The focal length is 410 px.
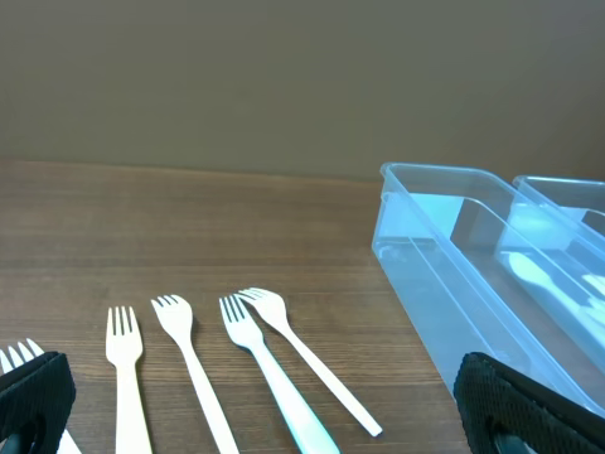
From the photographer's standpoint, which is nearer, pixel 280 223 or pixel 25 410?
pixel 25 410

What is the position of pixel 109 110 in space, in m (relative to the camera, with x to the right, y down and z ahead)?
(-0.269, -0.162, 0.547)

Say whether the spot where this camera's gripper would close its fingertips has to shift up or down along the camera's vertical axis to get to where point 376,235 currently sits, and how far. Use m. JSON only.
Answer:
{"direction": "up", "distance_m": 0.025}

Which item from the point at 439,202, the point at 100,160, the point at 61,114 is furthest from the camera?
the point at 100,160

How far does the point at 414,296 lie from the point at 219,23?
0.407m

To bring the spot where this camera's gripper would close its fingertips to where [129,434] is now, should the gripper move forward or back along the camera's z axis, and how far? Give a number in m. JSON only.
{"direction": "forward", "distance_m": 0.147}

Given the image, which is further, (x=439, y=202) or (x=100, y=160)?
(x=100, y=160)

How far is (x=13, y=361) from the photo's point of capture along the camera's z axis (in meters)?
0.274

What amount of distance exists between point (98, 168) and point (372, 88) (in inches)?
16.06

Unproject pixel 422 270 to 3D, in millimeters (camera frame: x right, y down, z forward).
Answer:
(103, 38, 363)

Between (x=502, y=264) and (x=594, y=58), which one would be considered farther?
(x=594, y=58)

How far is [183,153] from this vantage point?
0.596 metres

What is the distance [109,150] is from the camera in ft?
1.891

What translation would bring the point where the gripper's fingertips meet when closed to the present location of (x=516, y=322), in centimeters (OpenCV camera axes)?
(13.2, 2.1, 15.1)

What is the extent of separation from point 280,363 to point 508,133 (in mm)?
544

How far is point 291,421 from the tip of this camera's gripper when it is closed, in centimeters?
19.7

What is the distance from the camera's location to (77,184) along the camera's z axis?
516 mm

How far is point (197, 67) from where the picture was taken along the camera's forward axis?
53.8cm

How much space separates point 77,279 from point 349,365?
0.253 meters

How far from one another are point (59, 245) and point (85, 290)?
0.084m

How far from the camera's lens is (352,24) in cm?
54.2

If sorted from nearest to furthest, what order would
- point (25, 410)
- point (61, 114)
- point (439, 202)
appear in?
point (25, 410) → point (439, 202) → point (61, 114)

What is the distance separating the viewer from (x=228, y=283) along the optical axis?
388 mm

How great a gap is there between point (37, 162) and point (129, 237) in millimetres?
253

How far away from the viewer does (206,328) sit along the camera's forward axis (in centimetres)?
33.3

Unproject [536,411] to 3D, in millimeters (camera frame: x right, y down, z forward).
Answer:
(39, 31, 72)

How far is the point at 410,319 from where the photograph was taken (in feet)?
1.263
